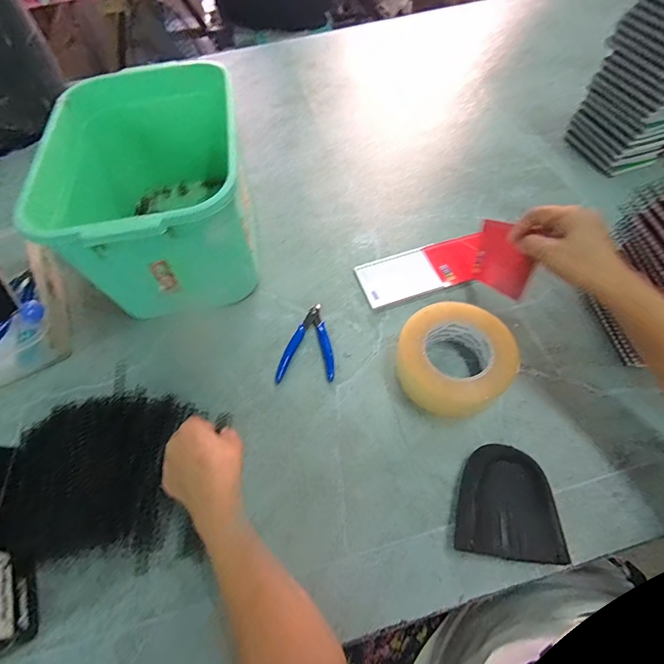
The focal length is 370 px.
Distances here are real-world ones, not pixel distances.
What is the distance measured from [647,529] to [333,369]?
1.200ft

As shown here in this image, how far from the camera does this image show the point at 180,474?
34.5cm

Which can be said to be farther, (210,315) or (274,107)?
(274,107)

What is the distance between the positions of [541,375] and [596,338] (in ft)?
0.31

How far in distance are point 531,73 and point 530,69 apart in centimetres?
1.6

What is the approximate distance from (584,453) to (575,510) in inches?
2.55

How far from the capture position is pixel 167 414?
465 mm

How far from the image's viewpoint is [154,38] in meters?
1.70

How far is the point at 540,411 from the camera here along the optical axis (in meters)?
0.44

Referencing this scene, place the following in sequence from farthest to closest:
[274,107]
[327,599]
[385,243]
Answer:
[274,107] → [385,243] → [327,599]

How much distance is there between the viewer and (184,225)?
1.319 feet

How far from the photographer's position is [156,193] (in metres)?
0.69

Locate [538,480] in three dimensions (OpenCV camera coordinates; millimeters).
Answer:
(214, 154, 385)

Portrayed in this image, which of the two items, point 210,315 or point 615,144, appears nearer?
point 210,315

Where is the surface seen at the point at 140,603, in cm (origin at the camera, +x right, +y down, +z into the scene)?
(-19.4, 27.5, 37.8)

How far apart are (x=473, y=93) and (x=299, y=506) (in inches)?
34.57

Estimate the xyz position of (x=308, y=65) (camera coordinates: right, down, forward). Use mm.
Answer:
(-57, -664, 927)

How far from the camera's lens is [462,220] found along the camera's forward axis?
61.2 centimetres

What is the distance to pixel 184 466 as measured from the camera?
34.7 cm

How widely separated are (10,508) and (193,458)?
0.23m

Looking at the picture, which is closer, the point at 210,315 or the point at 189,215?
the point at 189,215

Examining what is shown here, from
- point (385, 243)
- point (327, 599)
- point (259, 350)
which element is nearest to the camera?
point (327, 599)

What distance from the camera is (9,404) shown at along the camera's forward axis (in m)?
0.50
